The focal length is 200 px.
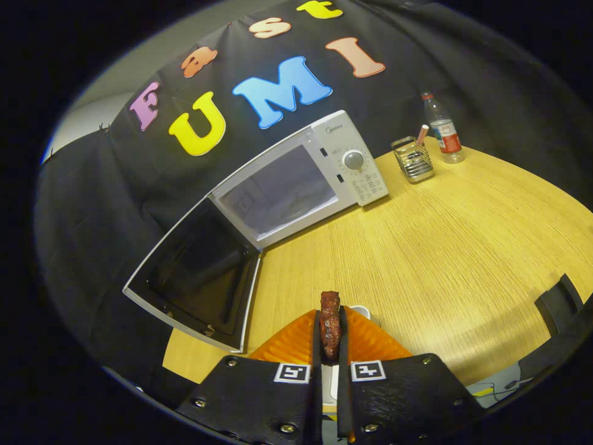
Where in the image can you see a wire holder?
(414, 161)

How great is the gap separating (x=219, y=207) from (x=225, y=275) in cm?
21.1

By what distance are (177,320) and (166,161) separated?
0.96m

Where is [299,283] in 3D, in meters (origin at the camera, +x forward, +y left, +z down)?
(0.372, -0.004, 0.134)

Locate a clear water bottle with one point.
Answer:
[443, 128]

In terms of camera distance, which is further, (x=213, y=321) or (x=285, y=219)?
(x=285, y=219)

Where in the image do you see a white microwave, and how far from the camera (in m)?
(355, 167), 0.378 m

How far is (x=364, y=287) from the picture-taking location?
0.28 meters

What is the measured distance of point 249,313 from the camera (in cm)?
38.0

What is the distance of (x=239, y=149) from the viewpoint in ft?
2.73

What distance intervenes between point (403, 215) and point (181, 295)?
42.7 cm

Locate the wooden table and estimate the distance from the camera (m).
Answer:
[454, 259], 0.211 m

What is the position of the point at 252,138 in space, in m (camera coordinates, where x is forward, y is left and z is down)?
(0.800, 0.204, -0.414)

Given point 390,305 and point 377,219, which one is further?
point 377,219

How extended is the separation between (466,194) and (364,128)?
55.3 centimetres

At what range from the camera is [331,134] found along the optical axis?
1.139 ft

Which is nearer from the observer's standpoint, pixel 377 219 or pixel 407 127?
pixel 377 219

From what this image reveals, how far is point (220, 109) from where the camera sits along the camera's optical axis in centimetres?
72.9

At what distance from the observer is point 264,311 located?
0.36m

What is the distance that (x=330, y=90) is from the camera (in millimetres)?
639

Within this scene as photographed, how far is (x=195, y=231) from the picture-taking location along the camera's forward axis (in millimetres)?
384
